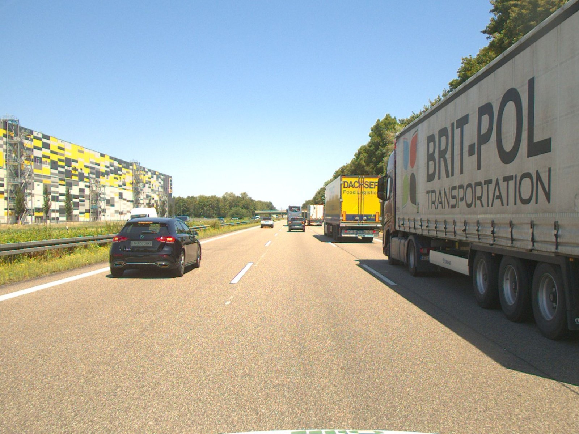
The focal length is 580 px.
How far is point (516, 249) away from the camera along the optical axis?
852cm

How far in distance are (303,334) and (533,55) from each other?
4.78 metres

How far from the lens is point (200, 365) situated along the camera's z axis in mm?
6024

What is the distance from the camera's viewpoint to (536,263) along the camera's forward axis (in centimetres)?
803

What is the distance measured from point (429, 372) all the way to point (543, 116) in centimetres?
380

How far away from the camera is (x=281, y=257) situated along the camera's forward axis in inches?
875

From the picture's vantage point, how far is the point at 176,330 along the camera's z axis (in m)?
7.97

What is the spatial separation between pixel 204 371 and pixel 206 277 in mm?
9072

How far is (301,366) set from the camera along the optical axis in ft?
19.9

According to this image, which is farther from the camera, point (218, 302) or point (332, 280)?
point (332, 280)

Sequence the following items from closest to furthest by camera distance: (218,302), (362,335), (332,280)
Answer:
(362,335), (218,302), (332,280)

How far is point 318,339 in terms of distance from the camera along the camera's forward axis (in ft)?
24.1

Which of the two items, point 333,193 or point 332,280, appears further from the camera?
point 333,193

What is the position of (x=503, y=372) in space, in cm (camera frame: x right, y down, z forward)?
(217, 150, 587)

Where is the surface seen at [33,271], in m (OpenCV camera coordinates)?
(-6.38, 1.31, 14.79)

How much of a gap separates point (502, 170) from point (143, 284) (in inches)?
320

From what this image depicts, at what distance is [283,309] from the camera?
31.7 feet

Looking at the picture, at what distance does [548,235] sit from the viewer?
7412 millimetres

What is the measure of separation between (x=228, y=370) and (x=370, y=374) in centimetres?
144

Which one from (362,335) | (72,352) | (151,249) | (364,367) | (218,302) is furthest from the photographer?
(151,249)

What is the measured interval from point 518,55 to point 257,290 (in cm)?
662

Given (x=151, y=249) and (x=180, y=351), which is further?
(x=151, y=249)

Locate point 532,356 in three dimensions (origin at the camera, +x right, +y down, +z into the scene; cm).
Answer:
(271, 149, 645)
